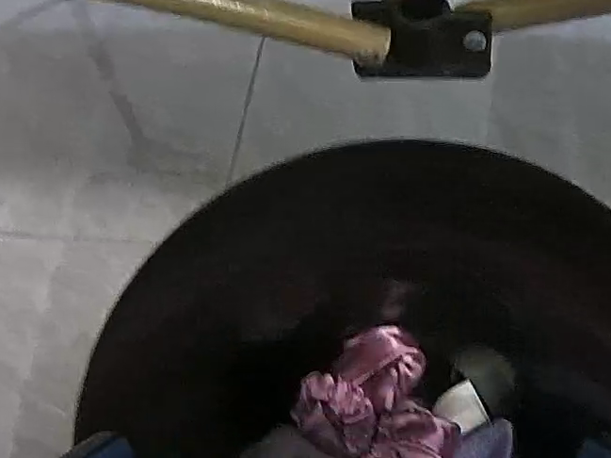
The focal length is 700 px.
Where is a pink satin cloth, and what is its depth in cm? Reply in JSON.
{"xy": [362, 414], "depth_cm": 38.9}
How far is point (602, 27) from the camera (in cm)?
66.4
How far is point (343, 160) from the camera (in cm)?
26.4
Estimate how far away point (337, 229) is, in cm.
29.7
